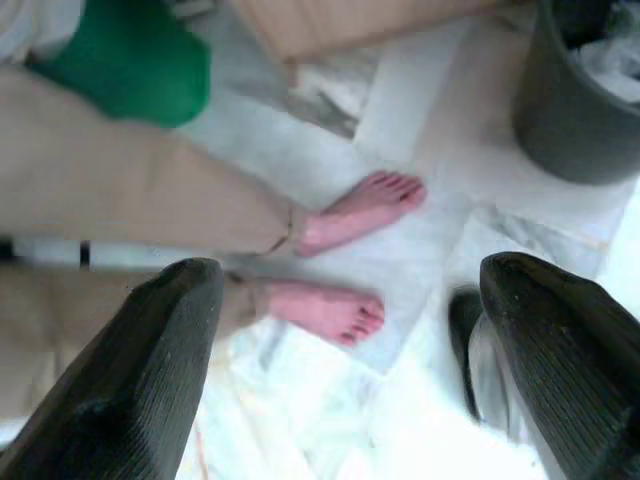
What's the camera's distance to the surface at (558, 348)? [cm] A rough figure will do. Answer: The surface at (558, 348) sits about 7 centimetres away.
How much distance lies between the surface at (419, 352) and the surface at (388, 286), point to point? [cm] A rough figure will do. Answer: Close to 11 centimetres.
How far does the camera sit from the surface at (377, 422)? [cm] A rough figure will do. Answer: The surface at (377, 422) sits about 62 centimetres away.
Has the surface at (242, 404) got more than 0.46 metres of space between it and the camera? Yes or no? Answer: Yes
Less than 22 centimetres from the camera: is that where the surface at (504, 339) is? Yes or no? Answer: Yes
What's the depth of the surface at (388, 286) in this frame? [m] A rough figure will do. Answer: Around 0.65 metres.
